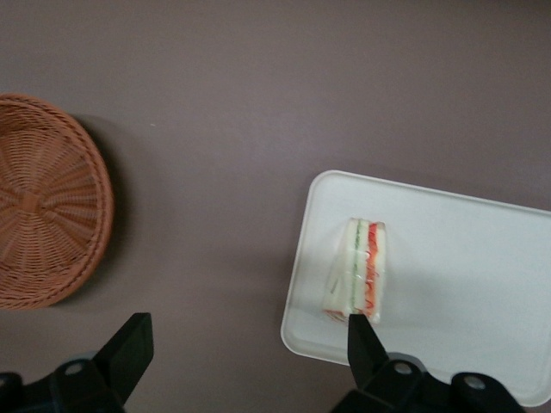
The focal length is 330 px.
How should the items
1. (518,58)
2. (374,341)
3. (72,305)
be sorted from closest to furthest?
(374,341) → (518,58) → (72,305)

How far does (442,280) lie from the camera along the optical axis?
18.01 inches

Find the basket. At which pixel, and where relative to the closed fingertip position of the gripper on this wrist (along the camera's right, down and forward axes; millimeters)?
(43,224), offset (-332, -33, 324)

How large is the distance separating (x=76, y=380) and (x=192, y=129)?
0.42 meters

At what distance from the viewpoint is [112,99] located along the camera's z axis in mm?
483

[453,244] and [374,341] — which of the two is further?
[453,244]

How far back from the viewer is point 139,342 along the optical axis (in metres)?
0.14

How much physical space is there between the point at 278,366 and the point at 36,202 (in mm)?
428

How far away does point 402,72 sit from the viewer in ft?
1.47

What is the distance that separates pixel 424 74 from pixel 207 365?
514 mm

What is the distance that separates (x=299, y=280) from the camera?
47.3cm

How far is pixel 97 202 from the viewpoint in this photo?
1.424ft

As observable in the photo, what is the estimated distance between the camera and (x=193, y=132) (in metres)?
0.48

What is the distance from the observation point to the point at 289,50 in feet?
1.50

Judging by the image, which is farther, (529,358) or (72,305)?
(72,305)

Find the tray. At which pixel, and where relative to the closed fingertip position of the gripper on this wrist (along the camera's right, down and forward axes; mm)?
(465, 258), offset (268, 13, 290)

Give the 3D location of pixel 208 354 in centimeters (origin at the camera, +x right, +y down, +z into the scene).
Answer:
(-10.3, 21.4, 49.4)

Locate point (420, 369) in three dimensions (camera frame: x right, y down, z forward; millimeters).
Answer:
(45, 50, 104)

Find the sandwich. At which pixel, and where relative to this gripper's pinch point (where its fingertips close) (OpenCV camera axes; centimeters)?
[357, 271], offset (10.8, 2.0, 23.8)

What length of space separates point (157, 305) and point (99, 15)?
1.410 ft
